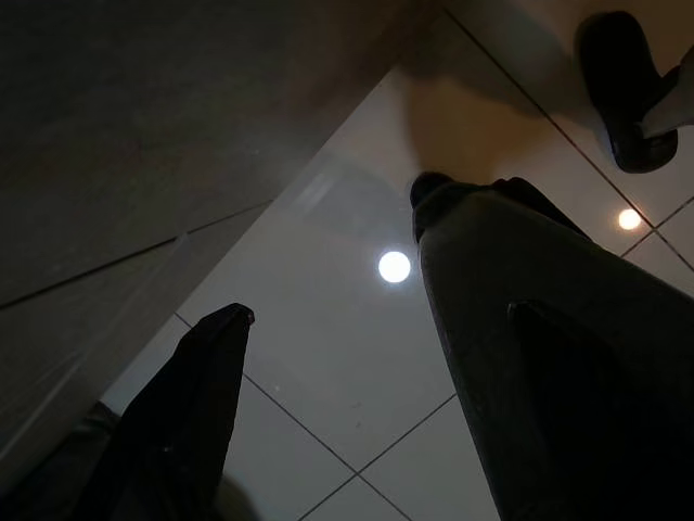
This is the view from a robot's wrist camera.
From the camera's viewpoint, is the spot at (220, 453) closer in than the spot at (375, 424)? Yes
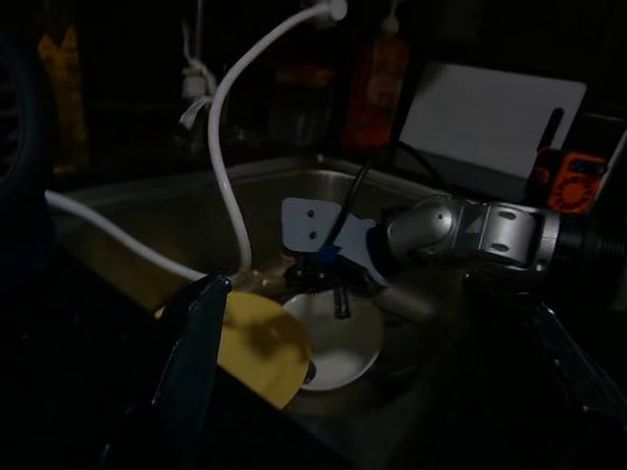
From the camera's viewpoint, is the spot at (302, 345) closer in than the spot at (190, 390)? No
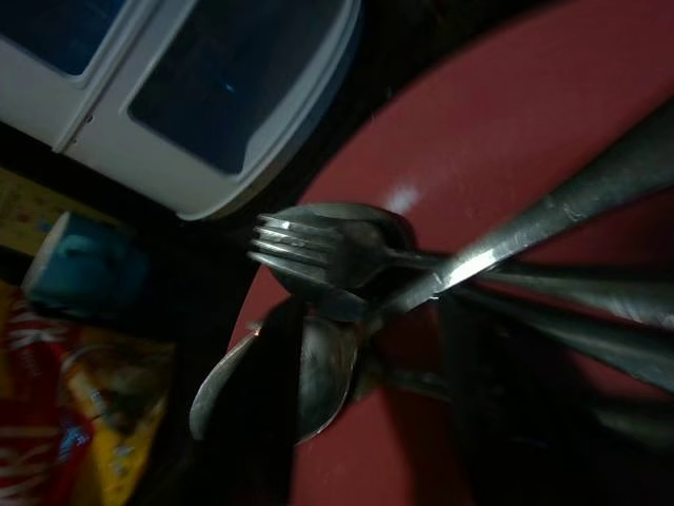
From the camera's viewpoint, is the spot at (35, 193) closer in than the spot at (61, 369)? No
